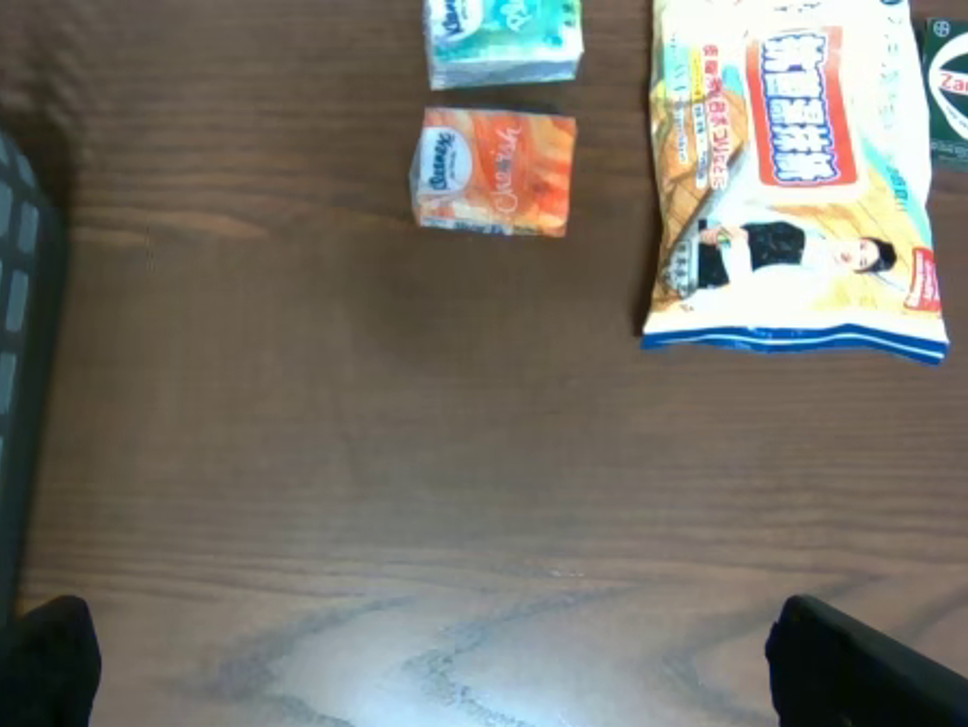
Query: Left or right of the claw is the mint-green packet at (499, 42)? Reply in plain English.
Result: To grasp the mint-green packet at (499, 42), the jaws have to slide right.
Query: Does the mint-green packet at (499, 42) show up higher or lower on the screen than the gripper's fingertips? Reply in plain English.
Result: The mint-green packet at (499, 42) is higher in the image.
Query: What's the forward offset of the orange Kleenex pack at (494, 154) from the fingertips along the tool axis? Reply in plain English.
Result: Along where the gripper points, the separation between its tips and the orange Kleenex pack at (494, 154) is 26.9cm.
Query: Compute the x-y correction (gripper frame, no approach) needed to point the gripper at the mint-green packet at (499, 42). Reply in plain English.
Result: The alignment correction needed for the mint-green packet at (499, 42) in the end effector's frame is 3.4cm to the right and 7.4cm up.
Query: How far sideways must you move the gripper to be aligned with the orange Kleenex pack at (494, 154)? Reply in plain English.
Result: The arm's lateral step to align the jaws with the orange Kleenex pack at (494, 154) is 3.2cm to the right.
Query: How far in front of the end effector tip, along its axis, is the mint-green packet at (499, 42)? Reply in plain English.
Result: For the fingertips to be even with the mint-green packet at (499, 42), the arm must advance 29.7cm.
